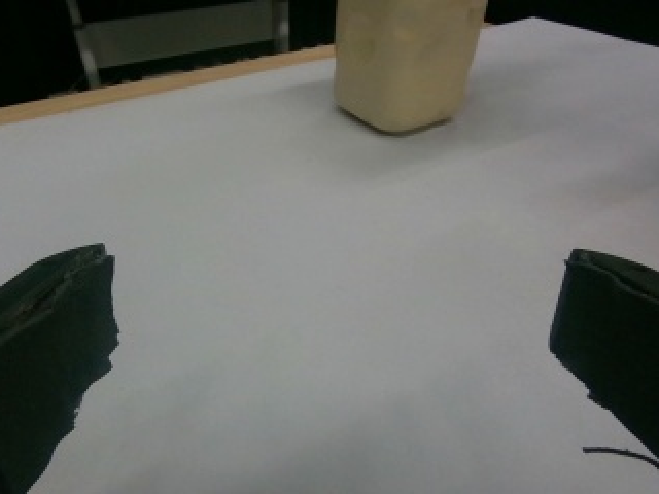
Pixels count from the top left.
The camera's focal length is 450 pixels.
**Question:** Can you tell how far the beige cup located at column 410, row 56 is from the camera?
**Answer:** 298mm

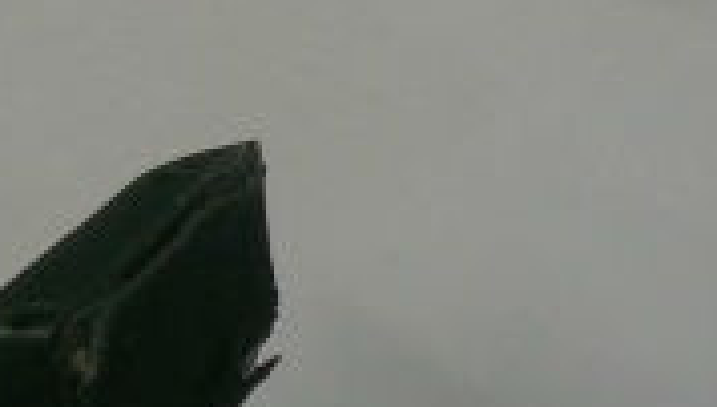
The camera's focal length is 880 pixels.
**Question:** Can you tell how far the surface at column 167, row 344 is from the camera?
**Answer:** 76mm

